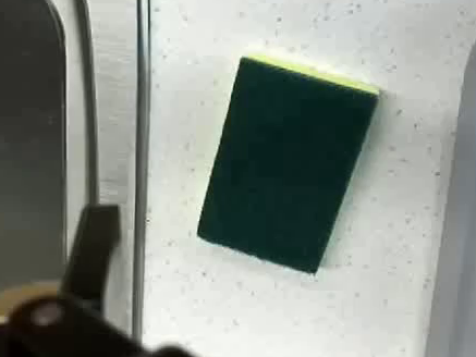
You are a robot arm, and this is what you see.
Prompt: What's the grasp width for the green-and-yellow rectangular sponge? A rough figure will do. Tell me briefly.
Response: To grasp the green-and-yellow rectangular sponge, the gripper must open about 7 cm.

